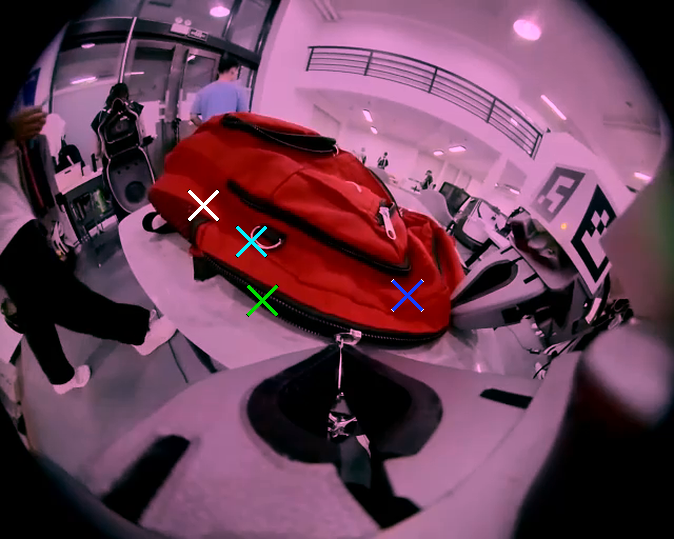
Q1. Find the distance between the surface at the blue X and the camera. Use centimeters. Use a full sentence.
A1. Along the camera's viewing axis, the surface at the blue X is 14.9cm out.

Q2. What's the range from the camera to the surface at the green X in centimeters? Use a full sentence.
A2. Relative to the camera, the surface at the green X sits at a depth of 11.8cm.

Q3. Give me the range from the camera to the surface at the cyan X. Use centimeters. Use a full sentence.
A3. The scene depth at the surface at the cyan X is 13.9cm.

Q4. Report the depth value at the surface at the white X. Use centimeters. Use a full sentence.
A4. From the lens, the surface at the white X is about 12.1cm away.

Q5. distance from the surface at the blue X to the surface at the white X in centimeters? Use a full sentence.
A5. A straight line from the surface at the blue X to the surface at the white X would be 21.7cm long.

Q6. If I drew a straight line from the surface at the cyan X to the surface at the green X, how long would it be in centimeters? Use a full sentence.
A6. The surface at the cyan X and the surface at the green X sit about 5.9cm from each other.

